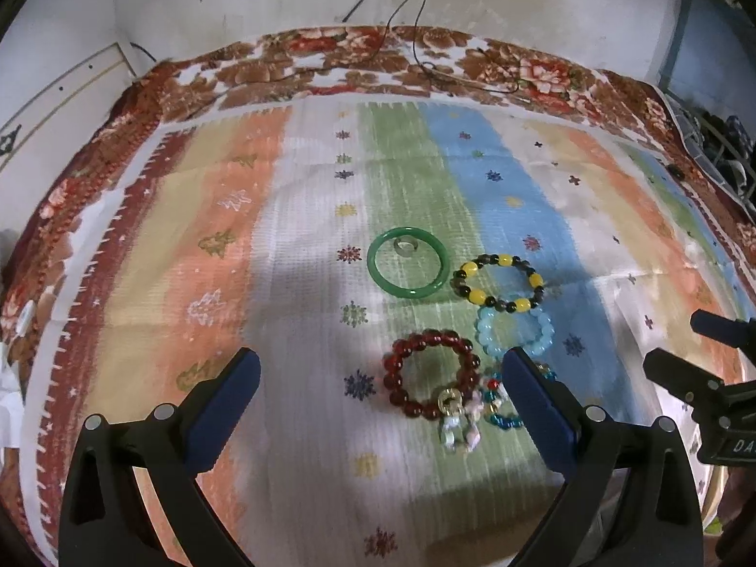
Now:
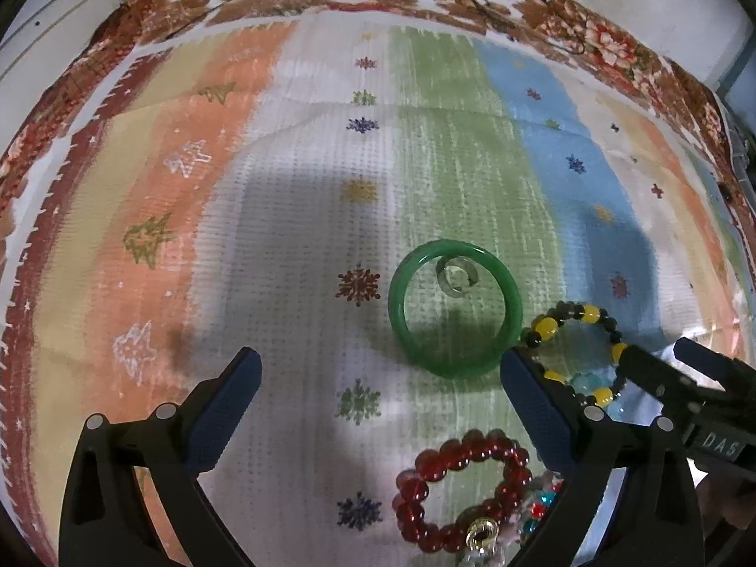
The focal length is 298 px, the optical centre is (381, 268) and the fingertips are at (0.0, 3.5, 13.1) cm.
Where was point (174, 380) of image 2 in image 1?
[238, 316]
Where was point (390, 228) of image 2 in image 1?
[365, 227]
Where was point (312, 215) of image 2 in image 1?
[320, 224]
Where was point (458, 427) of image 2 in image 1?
[417, 325]
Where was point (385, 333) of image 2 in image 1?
[366, 277]
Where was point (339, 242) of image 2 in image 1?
[336, 236]
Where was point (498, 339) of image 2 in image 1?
[438, 278]
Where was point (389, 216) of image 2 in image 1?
[364, 221]
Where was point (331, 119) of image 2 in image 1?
[325, 173]
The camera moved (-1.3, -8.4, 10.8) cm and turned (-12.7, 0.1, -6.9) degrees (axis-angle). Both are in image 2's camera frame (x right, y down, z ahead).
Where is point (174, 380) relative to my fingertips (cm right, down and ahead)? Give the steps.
Same point in image 1: (238, 316)
Lens distortion: too large to triangulate
Depth ≈ 12.0 cm
Right of the camera ≈ -10.8 cm
Down from the camera ≈ 5.9 cm
Offset = (right, down, depth) - fingertips = (-10.8, 5.9, 12.0) - (0.0, 3.5, 13.1) = (-10.8, 2.4, -1.1) cm
Would the fingertips close on that exact spot? no
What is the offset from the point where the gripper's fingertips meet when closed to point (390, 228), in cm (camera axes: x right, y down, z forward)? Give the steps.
Same point in image 1: (365, 227)
Lens distortion: small
With the camera's turn undone = (365, 227) rotated by (12.7, -0.1, 6.9) degrees = (373, 155)
Shift in y = 155 - 228 = -73 px
Pixels from centre = 155 - 268 = -113 px
Depth = (focal length * move down - pixels from centre * move ahead) / shift = (298 * (-8.4) - (-113) * 10.8) / (-73) = (-2503.2 - (-1220.4)) / (-73) = -1282.8 / (-73) = 17.6 cm
Right of the camera = (x - centre x) * depth / focal length = (390 - 381) * 17.6 / 298 = 0.5 cm
Down from the camera = (y - centre y) * depth / focal length = (228 - 268) * 17.6 / 298 = -2.4 cm
Offset = (right, down, depth) - fingertips = (0.5, -2.4, 17.6) - (0.0, 3.5, 13.1) = (0.5, -5.9, 4.5) cm
Would the fingertips close on that exact spot? no
